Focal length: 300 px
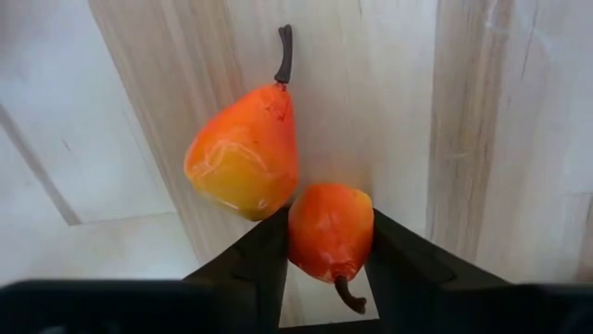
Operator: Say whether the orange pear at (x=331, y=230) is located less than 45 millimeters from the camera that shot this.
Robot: no
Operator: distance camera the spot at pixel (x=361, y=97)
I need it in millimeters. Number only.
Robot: 88
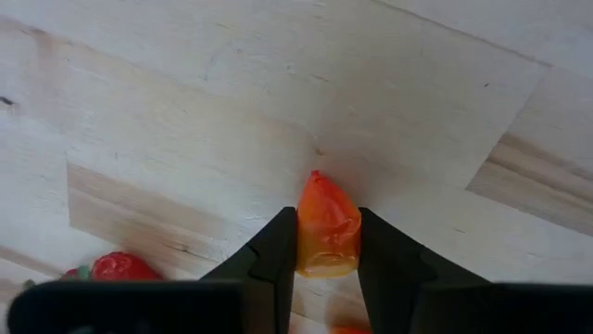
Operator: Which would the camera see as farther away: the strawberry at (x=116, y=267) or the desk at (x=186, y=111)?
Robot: strawberry
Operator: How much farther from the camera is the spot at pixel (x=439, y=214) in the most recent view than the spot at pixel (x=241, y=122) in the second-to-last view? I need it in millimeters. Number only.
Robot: 41
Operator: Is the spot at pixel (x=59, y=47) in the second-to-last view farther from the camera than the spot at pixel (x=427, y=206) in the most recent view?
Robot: no
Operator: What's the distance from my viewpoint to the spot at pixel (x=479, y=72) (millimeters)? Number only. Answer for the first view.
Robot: 84
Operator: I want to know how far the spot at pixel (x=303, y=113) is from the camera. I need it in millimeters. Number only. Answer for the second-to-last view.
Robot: 91
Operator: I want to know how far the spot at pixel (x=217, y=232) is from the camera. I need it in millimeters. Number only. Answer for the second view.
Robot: 133
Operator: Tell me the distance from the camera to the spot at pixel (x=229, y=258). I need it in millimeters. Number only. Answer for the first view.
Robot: 67
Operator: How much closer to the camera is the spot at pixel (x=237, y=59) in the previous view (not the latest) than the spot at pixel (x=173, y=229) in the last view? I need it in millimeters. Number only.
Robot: 52
